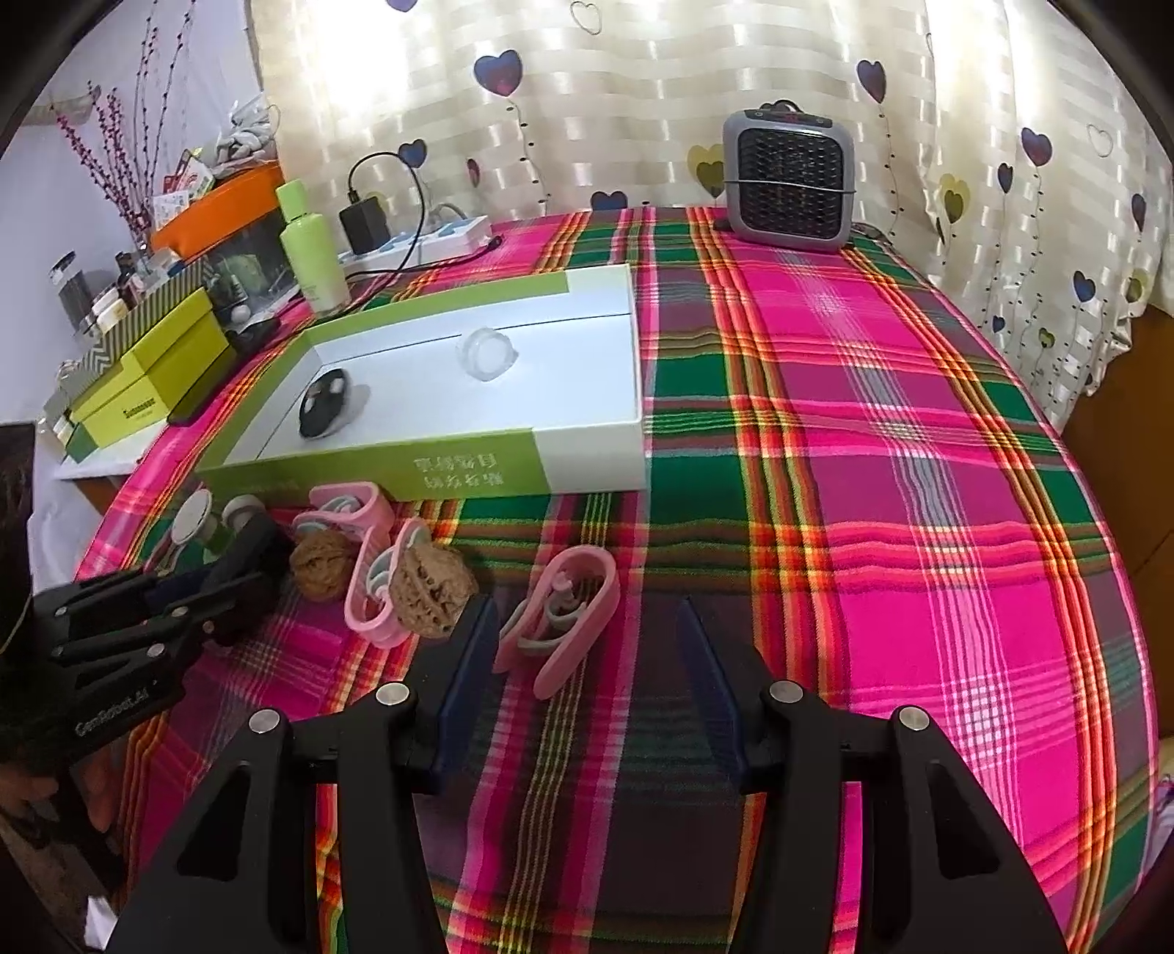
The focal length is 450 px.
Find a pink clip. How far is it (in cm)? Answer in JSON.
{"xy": [544, 607], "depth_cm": 13.1}
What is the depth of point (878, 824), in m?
0.048
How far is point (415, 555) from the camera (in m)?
0.136
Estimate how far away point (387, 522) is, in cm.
17.6
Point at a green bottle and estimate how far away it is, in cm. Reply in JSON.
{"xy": [307, 240], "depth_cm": 32.6}
